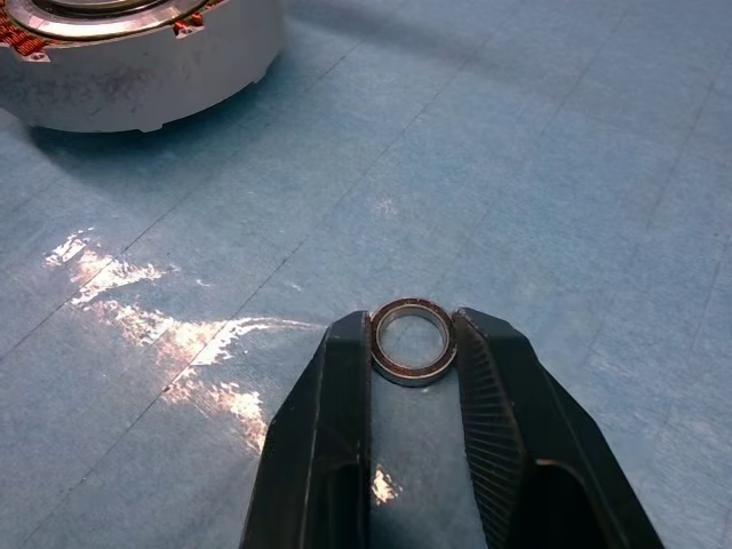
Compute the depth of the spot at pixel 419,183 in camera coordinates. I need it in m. 0.131
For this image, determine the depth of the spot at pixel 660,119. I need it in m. 0.147
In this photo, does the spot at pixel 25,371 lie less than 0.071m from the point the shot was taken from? no
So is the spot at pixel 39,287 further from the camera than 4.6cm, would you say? yes
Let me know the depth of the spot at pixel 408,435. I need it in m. 0.093
